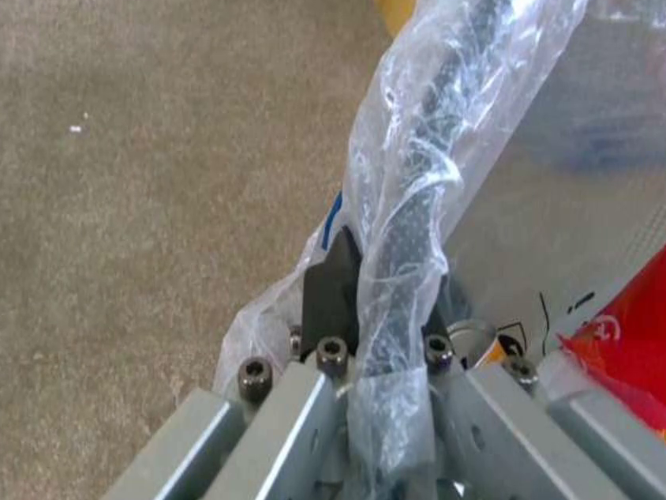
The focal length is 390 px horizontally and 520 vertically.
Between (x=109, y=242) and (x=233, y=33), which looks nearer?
(x=109, y=242)

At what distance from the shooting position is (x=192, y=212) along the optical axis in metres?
0.45

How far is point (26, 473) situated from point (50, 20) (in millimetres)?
475

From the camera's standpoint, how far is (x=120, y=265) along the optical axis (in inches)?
15.75

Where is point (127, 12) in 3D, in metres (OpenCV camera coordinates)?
(-0.316, -0.273, 0.581)

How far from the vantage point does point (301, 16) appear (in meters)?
0.68

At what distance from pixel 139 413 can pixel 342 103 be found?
43.0cm

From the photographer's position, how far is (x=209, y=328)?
0.39 m

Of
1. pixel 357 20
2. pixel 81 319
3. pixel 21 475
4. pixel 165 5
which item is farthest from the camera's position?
pixel 357 20

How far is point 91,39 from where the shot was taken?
537 mm

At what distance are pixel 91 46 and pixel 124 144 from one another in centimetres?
15.7

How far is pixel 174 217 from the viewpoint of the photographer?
441 millimetres

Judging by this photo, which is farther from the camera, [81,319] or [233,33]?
[233,33]

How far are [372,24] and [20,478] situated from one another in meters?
0.71

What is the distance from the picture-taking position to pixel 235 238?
0.45 metres

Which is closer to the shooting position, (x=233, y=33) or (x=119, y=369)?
(x=119, y=369)

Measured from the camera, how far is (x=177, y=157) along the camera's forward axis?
1.578 feet

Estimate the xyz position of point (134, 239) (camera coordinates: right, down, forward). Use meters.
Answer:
(-0.219, -0.009, 0.417)

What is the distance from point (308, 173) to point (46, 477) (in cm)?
37.0

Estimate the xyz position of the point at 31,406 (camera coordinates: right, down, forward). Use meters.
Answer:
(-0.265, 0.103, 0.324)

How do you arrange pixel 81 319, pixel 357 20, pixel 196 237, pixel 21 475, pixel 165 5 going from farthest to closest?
pixel 357 20 > pixel 165 5 > pixel 196 237 > pixel 81 319 > pixel 21 475

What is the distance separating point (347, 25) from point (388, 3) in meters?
0.09

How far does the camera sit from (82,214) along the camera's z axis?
1.364 ft
